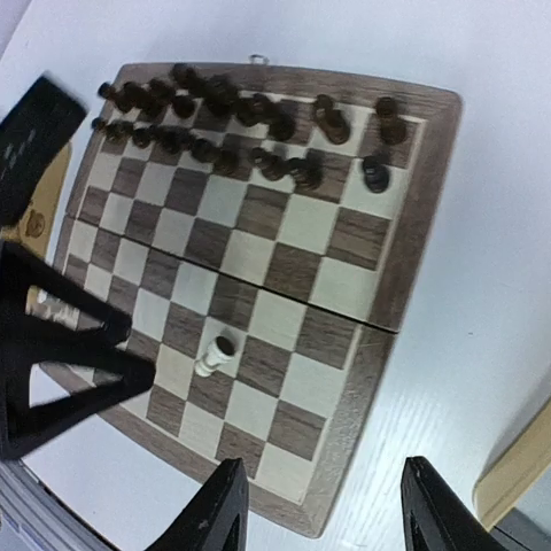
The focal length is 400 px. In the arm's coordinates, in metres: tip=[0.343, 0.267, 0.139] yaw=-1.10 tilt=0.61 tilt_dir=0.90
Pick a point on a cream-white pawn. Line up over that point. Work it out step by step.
Cream-white pawn: at (218, 352)
Spot straight below the gripper: (392, 381)
Gap right in the image ≈ -0.100 m
Gap up in the image ≈ 0.019 m
Image right, in the arm's axes = (cos(yaw), sin(yaw)) = (cos(-1.10), sin(-1.10)) = (0.454, -0.891)
Image up, in the arm's axes = (-sin(yaw), cos(yaw)) = (0.891, 0.454)
Move = gap right * image right + gap up * image up = -0.100 * (0.454, -0.891) + 0.019 * (0.891, 0.454) = (-0.028, 0.098) m
New position = tip + move = (0.343, 0.267) + (-0.028, 0.098) = (0.315, 0.365) m
Length of the move = sqrt((-0.028)^2 + 0.098^2) = 0.102 m
Lined up before moving (within 0.02 m)? 0.102 >= 0.02, so no
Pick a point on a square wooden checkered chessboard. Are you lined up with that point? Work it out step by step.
Square wooden checkered chessboard: at (260, 263)
Spot straight below the gripper: (392, 381)
Gap right in the image ≈ -0.073 m
Gap up in the image ≈ 0.072 m
Image right, in the arm's axes = (cos(yaw), sin(yaw)) = (cos(-1.10), sin(-1.10)) = (0.454, -0.891)
Image up, in the arm's axes = (-sin(yaw), cos(yaw)) = (0.891, 0.454)
Move = gap right * image right + gap up * image up = -0.073 * (0.454, -0.891) + 0.072 * (0.891, 0.454) = (0.031, 0.098) m
New position = tip + move = (0.343, 0.267) + (0.031, 0.098) = (0.374, 0.365) m
Length of the move = sqrt(0.031^2 + 0.098^2) = 0.103 m
Lined up (within 0.02 m)? 0.103 >= 0.02, so no
